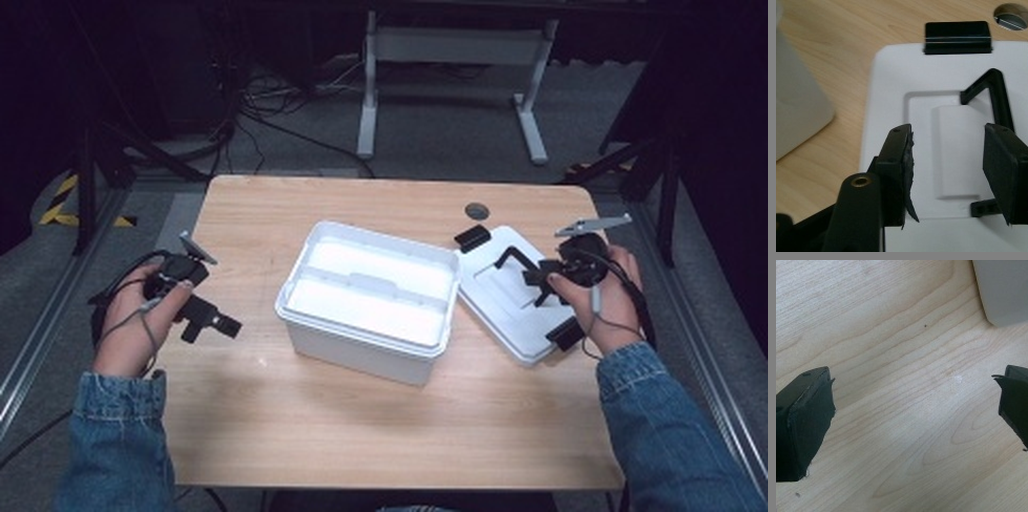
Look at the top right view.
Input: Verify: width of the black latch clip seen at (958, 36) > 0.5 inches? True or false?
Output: true
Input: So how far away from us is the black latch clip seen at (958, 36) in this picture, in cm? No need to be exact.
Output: The depth is 22 centimetres.
